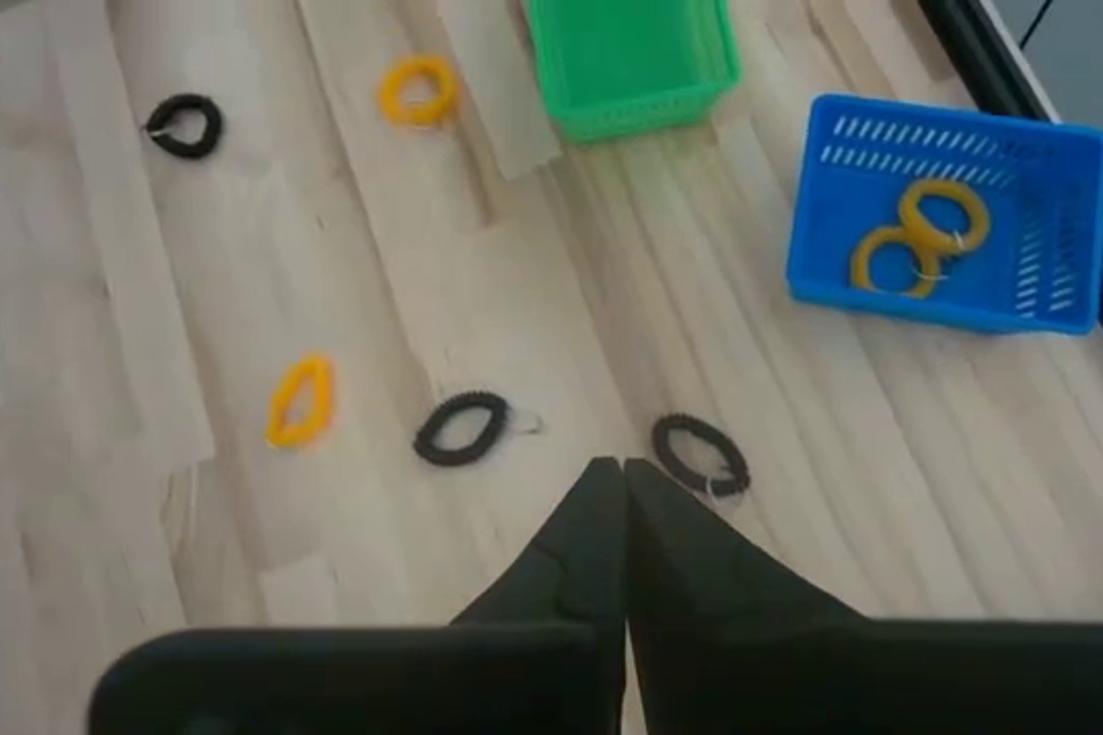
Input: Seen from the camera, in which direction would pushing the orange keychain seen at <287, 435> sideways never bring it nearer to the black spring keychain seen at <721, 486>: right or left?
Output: Left
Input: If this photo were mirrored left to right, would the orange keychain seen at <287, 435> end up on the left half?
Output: No
